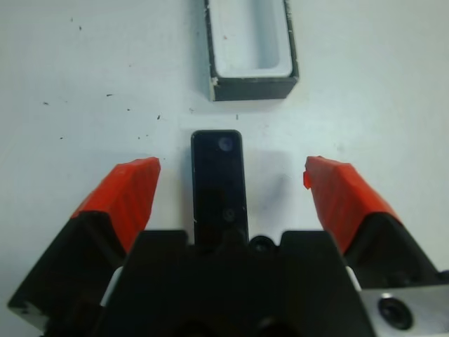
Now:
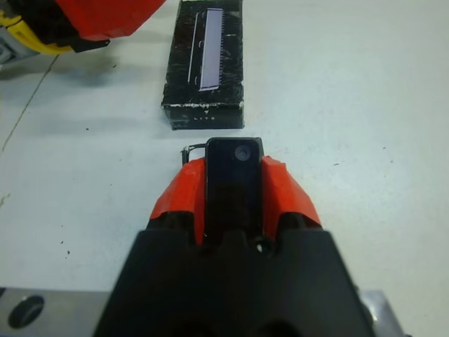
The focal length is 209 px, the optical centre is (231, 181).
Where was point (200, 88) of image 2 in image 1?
out of view
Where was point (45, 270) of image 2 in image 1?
[52, 42]
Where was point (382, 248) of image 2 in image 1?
[369, 57]
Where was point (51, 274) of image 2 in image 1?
[59, 45]
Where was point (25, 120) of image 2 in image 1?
out of view
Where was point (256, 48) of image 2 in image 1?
out of view
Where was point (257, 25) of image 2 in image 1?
out of view
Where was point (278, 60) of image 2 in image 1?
out of view
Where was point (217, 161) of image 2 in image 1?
moved
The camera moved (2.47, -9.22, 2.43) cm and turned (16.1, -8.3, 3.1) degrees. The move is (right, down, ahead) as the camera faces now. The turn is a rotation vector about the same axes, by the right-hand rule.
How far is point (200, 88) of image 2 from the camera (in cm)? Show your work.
Match in image 1: out of view, so can't triangulate
Depth by eye ~ 14.0 cm
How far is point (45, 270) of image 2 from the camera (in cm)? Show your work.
Match in image 1: (52, 42)
Lens distortion: too large to triangulate
Depth by eye ~ 12.5 cm
